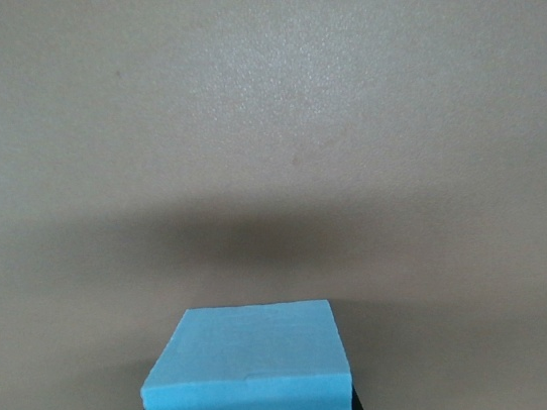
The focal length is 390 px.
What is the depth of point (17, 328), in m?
0.162
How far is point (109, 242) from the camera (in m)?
0.153
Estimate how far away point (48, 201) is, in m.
0.148
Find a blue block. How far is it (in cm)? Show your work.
Location: (246, 391)
Endpoints: (141, 392), (351, 392)
Apparent size = 351 − 141 = 210 px
Real size ≈ 6.0 cm
Depth = focal length × real size / apparent size = 390 × 6.0 / 210 = 11.1 cm
